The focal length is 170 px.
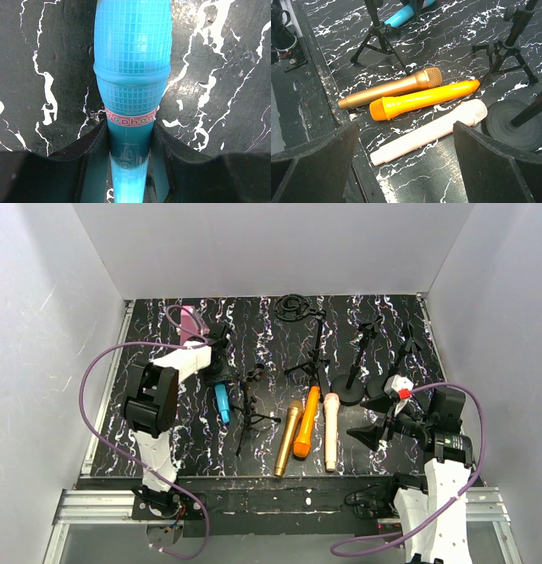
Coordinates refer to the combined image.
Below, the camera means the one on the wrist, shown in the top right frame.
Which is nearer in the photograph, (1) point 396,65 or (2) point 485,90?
(2) point 485,90

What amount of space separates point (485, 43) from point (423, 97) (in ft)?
0.779

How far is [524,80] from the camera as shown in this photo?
0.364m

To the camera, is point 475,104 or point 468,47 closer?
point 475,104

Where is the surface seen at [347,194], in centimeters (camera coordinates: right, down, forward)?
(-11.1, 17.0, 30.7)

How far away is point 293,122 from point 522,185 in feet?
1.482

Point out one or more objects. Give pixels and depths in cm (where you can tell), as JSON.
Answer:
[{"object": "small black tripod stand", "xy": [377, 36]}, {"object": "gold microphone", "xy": [393, 87], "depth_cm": 35.9}, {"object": "pale peach-pink microphone", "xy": [427, 131], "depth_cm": 30.6}, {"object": "orange microphone", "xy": [423, 99], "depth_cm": 33.7}]

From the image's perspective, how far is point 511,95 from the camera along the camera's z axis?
35.2 centimetres

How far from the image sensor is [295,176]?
0.065 metres

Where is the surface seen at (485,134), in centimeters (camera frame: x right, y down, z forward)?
(15.3, 6.0, 32.1)

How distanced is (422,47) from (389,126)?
0.755 ft

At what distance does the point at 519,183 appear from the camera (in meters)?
0.061

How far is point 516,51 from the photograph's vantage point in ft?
0.962

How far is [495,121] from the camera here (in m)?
0.317

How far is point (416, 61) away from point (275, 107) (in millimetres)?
374

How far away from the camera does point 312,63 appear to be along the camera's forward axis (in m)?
0.470

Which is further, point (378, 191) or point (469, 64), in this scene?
point (469, 64)

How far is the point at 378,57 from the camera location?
44.6 cm
